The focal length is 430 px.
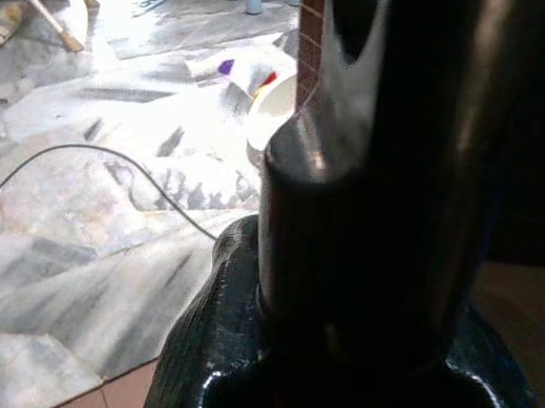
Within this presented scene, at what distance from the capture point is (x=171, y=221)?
115.1 cm

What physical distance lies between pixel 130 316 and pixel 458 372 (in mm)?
986

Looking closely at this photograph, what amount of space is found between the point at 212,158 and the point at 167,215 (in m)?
0.259

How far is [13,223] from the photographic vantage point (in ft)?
3.785

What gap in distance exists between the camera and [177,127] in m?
1.452

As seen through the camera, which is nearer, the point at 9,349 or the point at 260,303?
the point at 260,303

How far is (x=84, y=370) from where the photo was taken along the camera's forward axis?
2.865ft

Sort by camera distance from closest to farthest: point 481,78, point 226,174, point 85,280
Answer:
point 481,78
point 85,280
point 226,174

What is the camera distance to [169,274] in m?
1.032

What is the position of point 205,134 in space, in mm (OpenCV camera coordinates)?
(-221, -230, 1422)

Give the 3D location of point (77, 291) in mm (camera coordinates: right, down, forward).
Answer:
(-457, 204, 1006)

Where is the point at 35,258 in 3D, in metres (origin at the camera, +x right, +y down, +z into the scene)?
(-0.591, 0.136, 1.074)

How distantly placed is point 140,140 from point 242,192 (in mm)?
424

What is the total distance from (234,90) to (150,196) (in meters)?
0.594

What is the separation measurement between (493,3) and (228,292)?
55 mm

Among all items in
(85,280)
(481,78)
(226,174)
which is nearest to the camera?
(481,78)

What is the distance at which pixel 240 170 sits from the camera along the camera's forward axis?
50.90 inches

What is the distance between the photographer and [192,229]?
1.131 meters

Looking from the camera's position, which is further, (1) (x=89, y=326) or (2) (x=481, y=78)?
(1) (x=89, y=326)

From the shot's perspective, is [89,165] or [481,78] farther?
[89,165]

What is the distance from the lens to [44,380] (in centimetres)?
86.1

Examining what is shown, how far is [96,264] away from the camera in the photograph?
41.64 inches

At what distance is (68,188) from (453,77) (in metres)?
1.340
